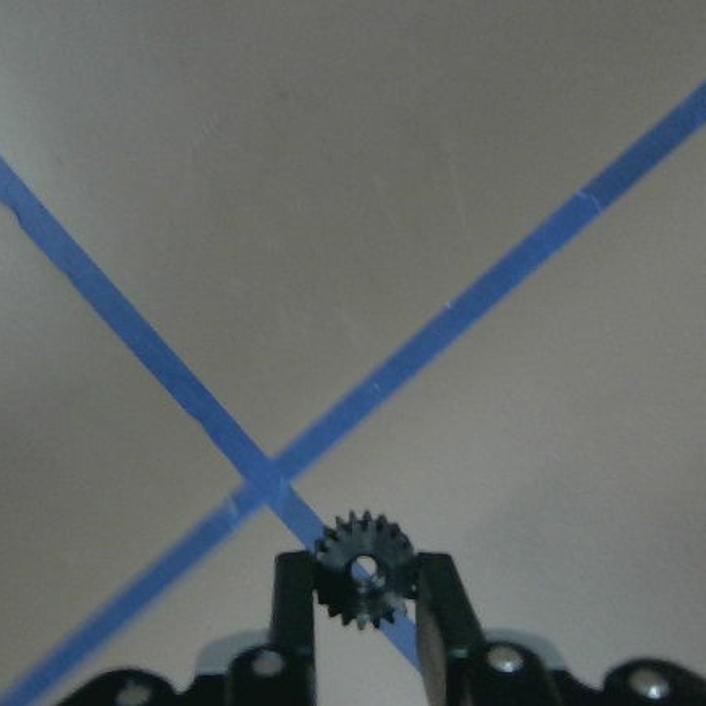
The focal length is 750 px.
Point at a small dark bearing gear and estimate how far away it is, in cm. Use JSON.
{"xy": [364, 546], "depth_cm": 14.9}
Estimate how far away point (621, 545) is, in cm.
25.1
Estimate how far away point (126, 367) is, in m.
0.241
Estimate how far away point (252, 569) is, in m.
0.250
